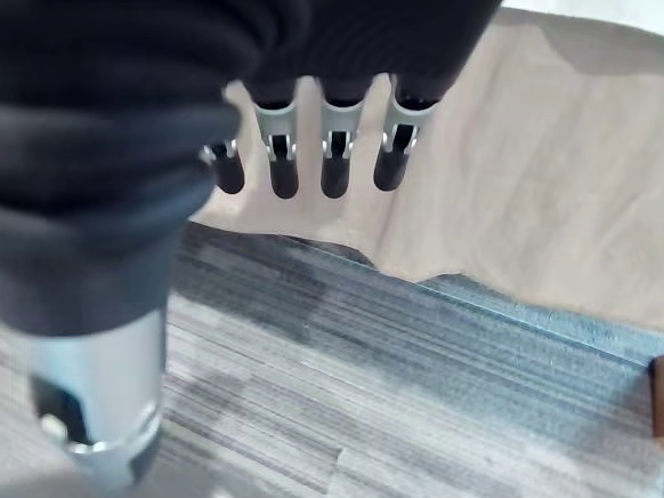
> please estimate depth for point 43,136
50 mm
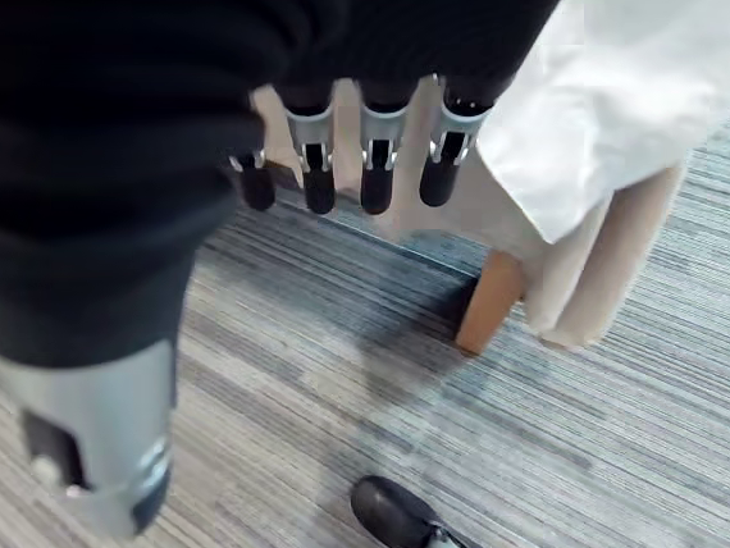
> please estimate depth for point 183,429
604 mm
